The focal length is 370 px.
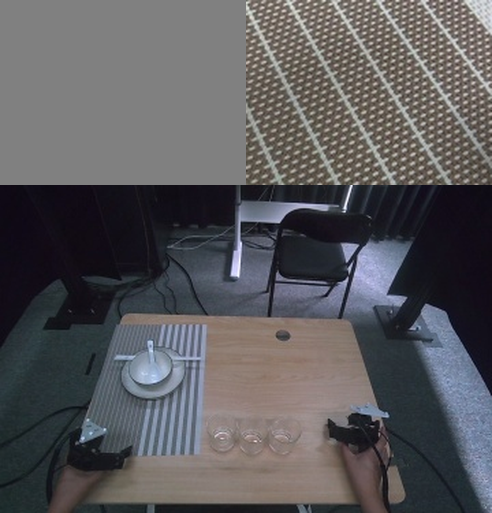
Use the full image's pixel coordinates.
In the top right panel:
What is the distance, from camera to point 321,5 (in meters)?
0.113

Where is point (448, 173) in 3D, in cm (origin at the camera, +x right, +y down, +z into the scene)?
(1.9, 2.1, 10.0)

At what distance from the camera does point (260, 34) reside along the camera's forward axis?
10.5 centimetres

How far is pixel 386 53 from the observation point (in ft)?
0.362

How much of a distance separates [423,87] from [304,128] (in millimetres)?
36

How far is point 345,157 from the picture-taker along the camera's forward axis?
0.096 meters

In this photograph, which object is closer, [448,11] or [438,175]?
[438,175]

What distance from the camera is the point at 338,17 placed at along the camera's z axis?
4.42 inches

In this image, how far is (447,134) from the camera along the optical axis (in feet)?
0.341

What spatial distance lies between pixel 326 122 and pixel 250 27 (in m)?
0.037

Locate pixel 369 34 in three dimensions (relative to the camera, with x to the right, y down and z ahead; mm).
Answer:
(0, -17, 112)

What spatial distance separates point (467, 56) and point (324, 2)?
0.148 ft

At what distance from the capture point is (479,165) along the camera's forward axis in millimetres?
102

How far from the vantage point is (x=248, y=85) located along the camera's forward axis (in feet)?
0.321

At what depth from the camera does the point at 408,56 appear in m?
0.111

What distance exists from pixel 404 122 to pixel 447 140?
0.038 feet

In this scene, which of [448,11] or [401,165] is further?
[448,11]

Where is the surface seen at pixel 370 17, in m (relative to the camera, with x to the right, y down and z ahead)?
(0.000, -0.023, 0.114)

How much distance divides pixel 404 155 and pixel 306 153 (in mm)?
25

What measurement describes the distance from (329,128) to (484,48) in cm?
5.3
